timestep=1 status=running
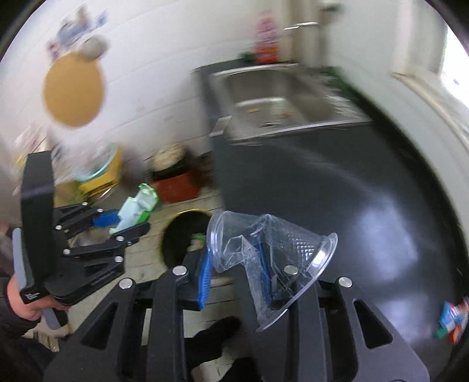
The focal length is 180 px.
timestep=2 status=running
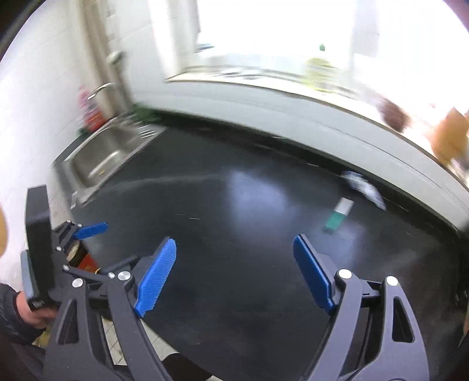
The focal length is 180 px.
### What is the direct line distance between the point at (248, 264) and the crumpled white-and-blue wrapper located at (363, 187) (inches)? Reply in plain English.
About 12.6 in, straight-line.

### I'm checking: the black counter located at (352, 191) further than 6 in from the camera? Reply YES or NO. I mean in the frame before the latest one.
YES

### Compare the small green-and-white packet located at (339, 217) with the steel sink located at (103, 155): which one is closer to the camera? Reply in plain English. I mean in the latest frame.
The small green-and-white packet is closer.

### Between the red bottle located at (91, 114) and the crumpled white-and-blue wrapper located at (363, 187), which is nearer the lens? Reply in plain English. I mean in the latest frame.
The crumpled white-and-blue wrapper is closer to the camera.

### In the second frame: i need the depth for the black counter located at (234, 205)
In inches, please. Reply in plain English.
The depth is 14.8 in.

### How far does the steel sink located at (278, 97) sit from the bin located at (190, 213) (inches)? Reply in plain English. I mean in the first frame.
approx 24.5 in

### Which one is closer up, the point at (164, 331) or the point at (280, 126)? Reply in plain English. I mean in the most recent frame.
The point at (164, 331) is the nearer one.

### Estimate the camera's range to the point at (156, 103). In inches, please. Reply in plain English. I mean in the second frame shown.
It's 23.7 in away.

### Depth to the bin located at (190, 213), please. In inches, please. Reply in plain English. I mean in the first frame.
24.5 in.

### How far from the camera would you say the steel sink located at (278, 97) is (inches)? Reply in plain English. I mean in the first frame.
Depth: 28.1 in.

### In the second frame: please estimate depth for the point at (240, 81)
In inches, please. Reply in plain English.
Maybe 15.6 in.

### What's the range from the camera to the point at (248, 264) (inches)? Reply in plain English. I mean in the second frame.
I'd say 11.7 in.

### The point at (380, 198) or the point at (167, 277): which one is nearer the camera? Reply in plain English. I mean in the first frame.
The point at (167, 277) is in front.

